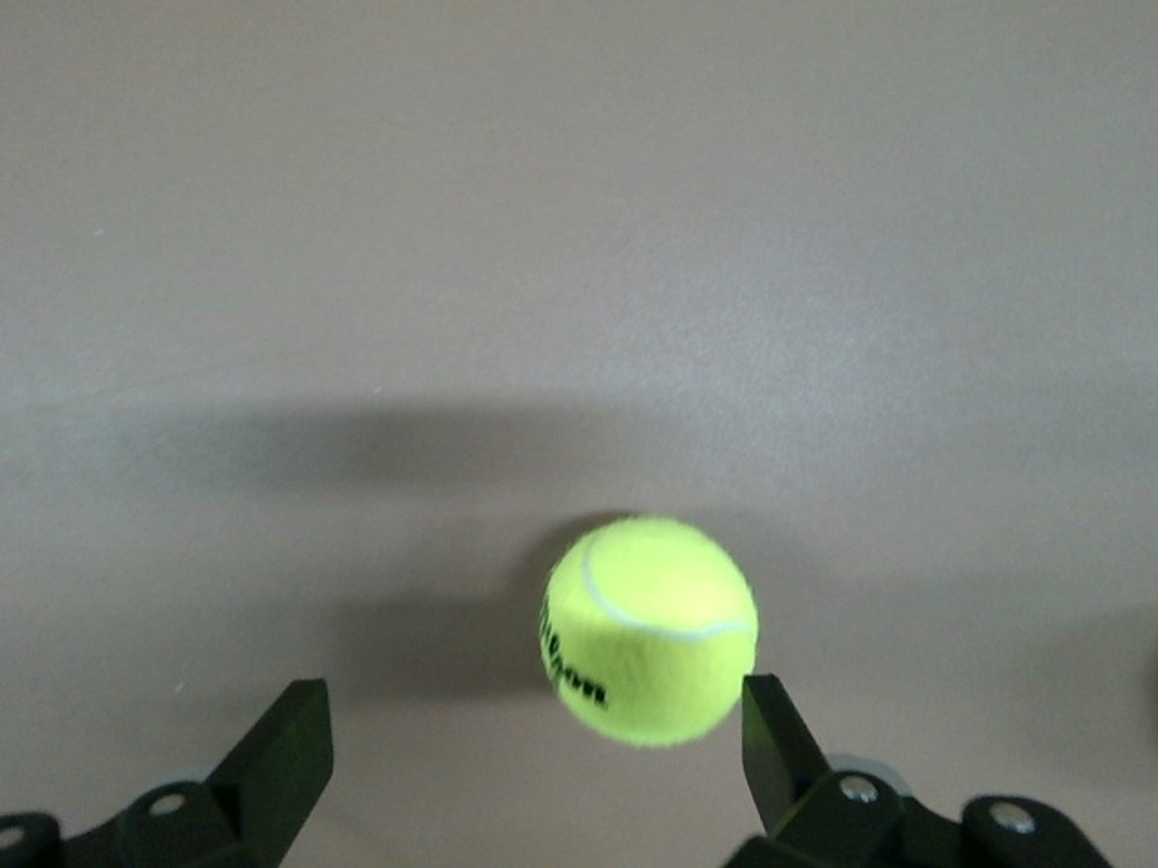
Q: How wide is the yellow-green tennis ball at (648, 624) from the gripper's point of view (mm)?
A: 65 mm.
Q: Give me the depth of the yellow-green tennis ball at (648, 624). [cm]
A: 19.6 cm.
